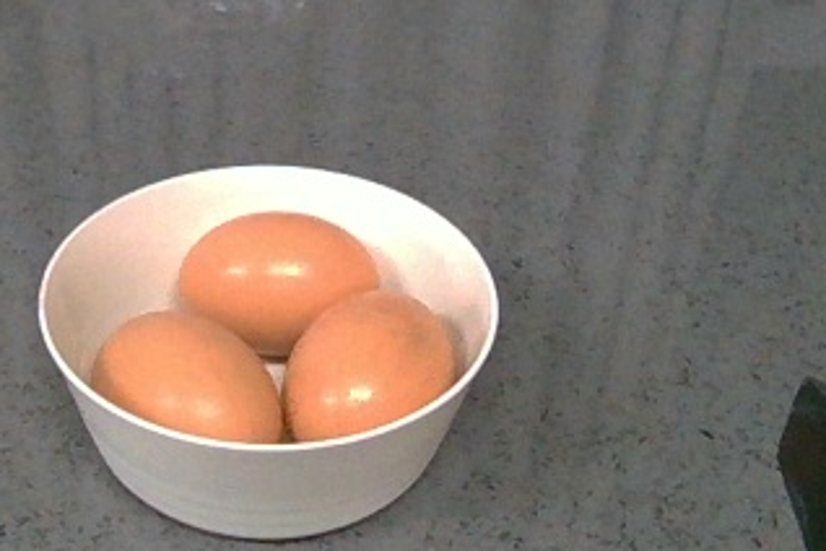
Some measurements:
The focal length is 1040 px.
How far is the egg @ column 375, row 357 from where the picture was taken?
Options: 25.3 cm | 52.4 cm
25.3 cm
Is the breadth of the egg @ column 375, row 357 smaller than 2 cm?
Options: No | Yes
No
Is the white bowl @ column 110, row 274 small enough across to fit a 5 cm opening?
Options: No | Yes
No
